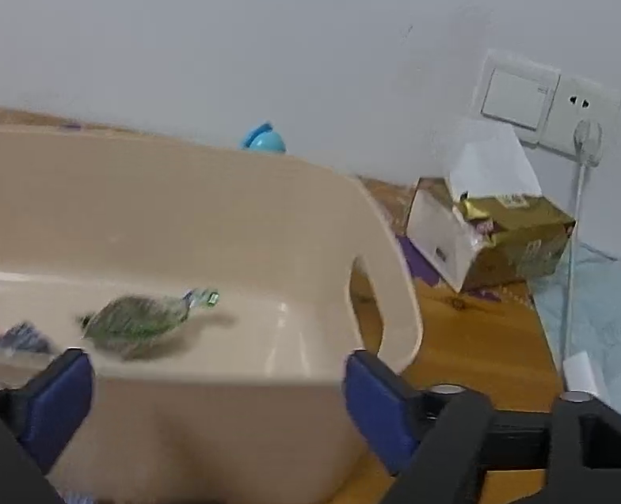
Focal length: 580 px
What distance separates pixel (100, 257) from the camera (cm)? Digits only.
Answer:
40.8
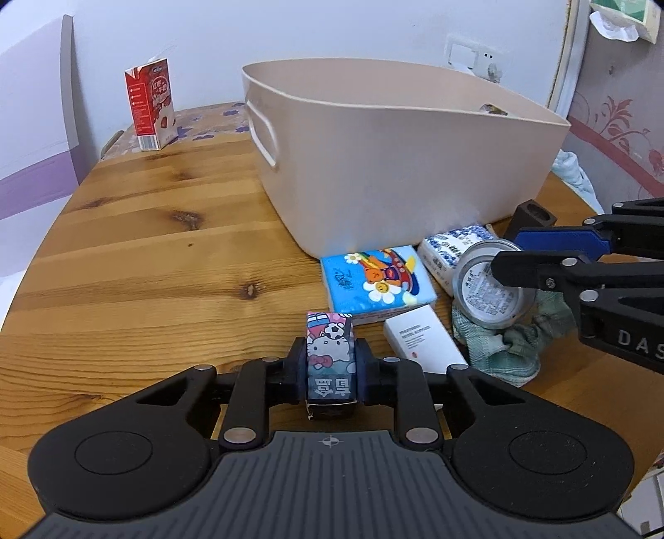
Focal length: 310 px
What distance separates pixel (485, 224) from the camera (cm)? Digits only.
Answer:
25.5
